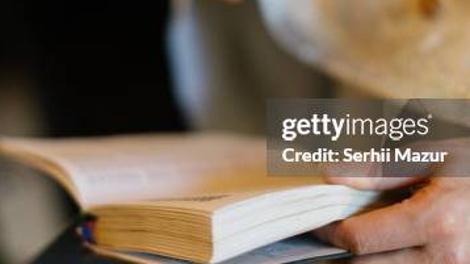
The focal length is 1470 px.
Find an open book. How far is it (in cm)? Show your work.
Pixel: (189, 200)
Opposite edges: (0, 150), (373, 205)
Span in the image = sqrt((373 - 0)^2 + (205 - 150)^2) = 377 px
Actual span ≈ 18.5 cm
Depth = focal length * actual span / span in the image = 1470 * 18.5 / 377 = 72.1 cm
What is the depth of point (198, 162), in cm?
81.1
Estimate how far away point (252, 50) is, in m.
1.031
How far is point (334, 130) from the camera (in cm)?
76.3
